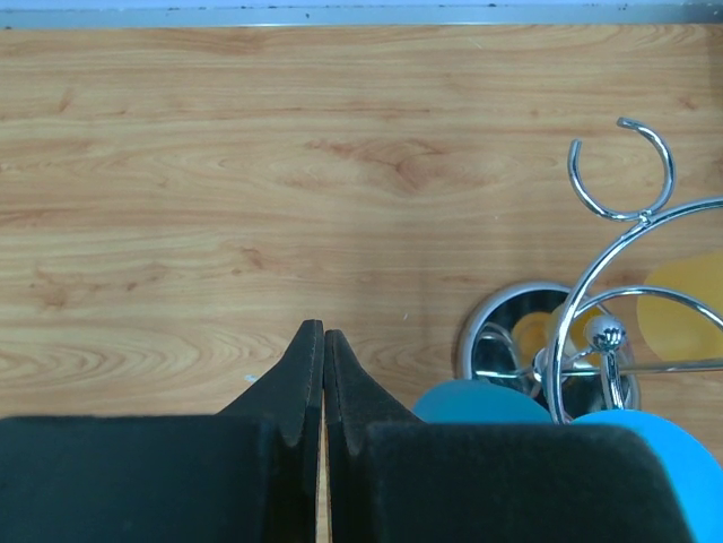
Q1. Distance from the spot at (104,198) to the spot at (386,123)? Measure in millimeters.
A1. Just about 276 mm.

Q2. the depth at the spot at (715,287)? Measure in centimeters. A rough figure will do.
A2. I'd say 33 cm.

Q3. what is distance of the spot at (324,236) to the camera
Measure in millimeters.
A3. Depth: 445 mm.

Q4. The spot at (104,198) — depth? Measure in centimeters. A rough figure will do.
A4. It's about 44 cm away.

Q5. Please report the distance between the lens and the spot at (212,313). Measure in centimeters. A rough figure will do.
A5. I'd estimate 42 cm.

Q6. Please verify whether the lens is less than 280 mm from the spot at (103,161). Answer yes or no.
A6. no

